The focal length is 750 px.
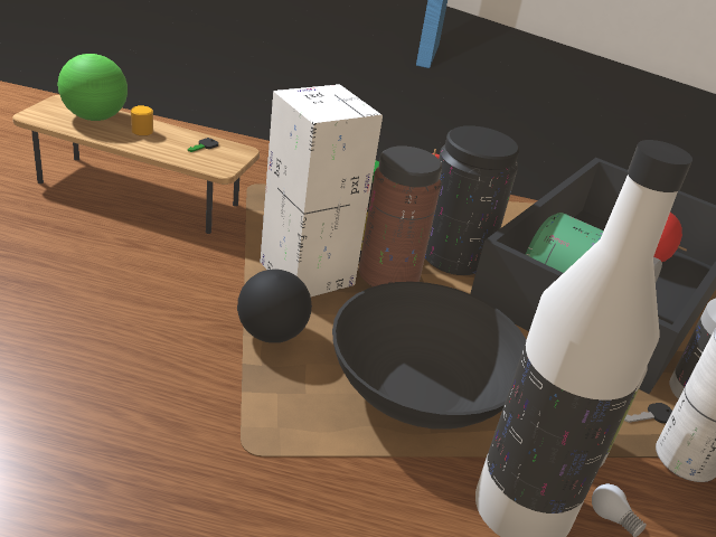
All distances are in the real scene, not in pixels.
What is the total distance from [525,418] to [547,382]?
0.126 feet

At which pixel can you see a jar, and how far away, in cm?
(470,196), 76.6 cm

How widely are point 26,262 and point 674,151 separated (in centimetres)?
60.1

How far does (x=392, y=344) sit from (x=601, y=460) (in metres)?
0.240

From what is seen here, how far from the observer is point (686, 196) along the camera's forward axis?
2.958ft

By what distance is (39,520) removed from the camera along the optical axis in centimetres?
51.3

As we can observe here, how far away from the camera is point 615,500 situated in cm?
56.2

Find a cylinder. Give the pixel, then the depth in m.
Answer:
(142, 121), 0.822 m

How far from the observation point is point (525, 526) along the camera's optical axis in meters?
0.534

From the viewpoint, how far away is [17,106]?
1020 mm

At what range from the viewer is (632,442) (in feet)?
2.125

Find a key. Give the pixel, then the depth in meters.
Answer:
(655,413), 0.678 meters

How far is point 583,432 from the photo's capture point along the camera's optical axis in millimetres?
478

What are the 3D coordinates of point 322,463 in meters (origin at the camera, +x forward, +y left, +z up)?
(0.585, 0.027, -0.151)

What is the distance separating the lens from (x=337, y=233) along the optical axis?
72.8 cm

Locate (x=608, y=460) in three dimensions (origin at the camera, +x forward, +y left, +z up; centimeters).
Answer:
(62.8, -21.0, -16.1)

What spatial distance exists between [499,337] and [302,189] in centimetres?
22.3
